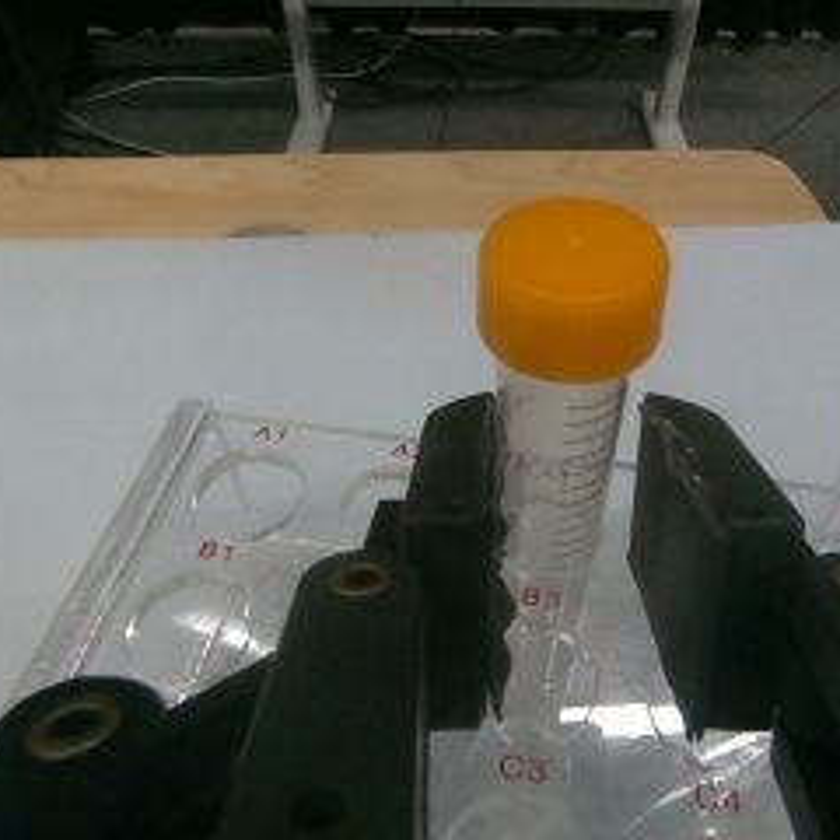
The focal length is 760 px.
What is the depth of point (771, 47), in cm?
197.0
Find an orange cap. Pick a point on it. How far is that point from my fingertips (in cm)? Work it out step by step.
Where the fingertips would meet: pixel (552, 463), depth ≈ 11.2 cm
Orange cap: pixel (572, 253), depth ≈ 7.2 cm
Ahead = object depth − fingertip depth = 7.2 − 11.2 = -4.0 cm
Right of the fingertips ≈ -0.1 cm
Down from the fingertips ≈ -2.2 cm
Total distance = √(ahead² + right² + down²) = √((-4.0)² + (-0.1)² + (-2.2)²) = 4.6 cm
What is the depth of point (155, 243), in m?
0.284
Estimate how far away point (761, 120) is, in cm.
170.3
